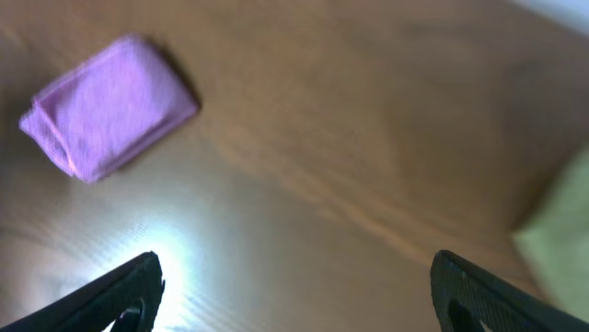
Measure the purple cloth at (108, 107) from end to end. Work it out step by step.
Real size ≈ 15.7 cm
Endpoints: (46, 152), (168, 66)
Apparent size = √((168 − 46)² + (152 − 66)²) = 149 px
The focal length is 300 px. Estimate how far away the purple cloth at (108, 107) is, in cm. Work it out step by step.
Distance from the camera = focal length × real size ÷ apparent size = 300 × 15.7 ÷ 149 = 31.6 cm
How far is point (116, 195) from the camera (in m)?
0.345
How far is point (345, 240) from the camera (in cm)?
33.6
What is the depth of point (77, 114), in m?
0.311
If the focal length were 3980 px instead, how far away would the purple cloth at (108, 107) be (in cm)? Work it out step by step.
Distance from the camera = focal length × real size ÷ apparent size = 3980 × 15.7 ÷ 149 = 419.4 cm
